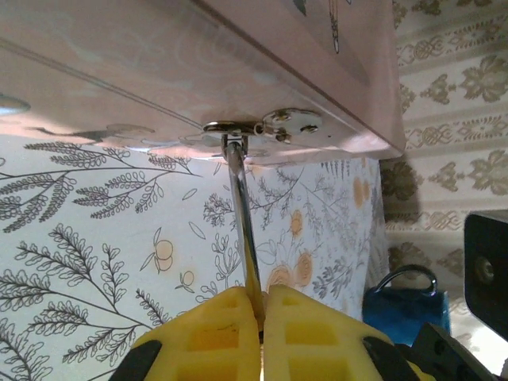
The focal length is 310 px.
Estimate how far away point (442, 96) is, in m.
0.494
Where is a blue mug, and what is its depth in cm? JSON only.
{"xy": [398, 313], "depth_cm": 34.3}
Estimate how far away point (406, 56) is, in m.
0.518
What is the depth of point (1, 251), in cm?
8.9
